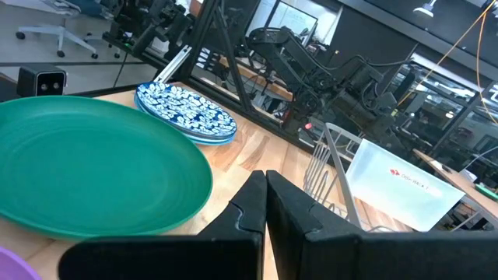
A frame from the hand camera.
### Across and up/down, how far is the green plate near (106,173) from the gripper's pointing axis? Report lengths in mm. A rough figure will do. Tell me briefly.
You'd move 180 mm left and 89 mm down.

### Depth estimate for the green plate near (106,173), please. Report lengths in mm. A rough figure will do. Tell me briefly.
Around 300 mm.

